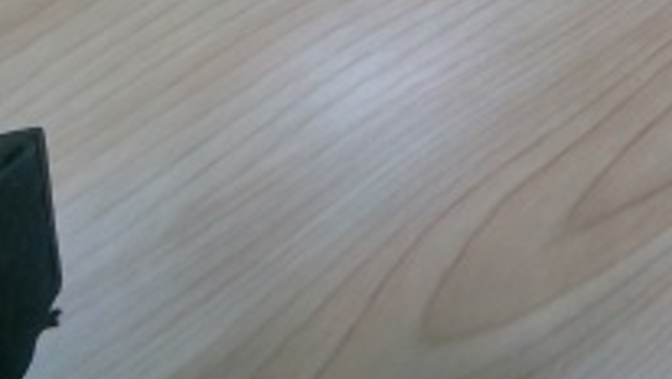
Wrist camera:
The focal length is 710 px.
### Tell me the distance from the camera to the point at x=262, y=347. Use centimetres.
Close to 12.9 cm.

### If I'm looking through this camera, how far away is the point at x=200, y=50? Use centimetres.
I'd say 15.7 cm.

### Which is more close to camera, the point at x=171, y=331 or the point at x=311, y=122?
The nearer one is the point at x=171, y=331.

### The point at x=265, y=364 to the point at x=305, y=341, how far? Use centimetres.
Best guess: 0.8 cm.

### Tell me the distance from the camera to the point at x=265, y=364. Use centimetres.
The depth is 12.7 cm.

